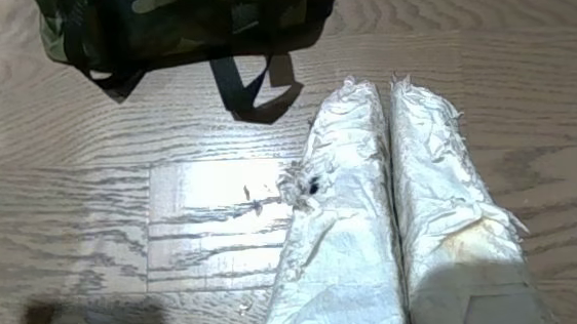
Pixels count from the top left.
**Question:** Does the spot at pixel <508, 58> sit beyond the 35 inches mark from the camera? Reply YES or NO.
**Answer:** NO

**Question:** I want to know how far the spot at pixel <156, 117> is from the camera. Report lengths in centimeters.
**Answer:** 70.3 centimeters

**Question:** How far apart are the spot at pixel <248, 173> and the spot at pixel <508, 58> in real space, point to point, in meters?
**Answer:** 0.298 meters

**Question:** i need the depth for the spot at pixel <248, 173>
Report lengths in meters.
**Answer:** 0.681 meters

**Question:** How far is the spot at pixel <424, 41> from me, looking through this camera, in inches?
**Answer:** 27.3 inches

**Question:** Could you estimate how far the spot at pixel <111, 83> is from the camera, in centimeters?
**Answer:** 71.6 centimeters

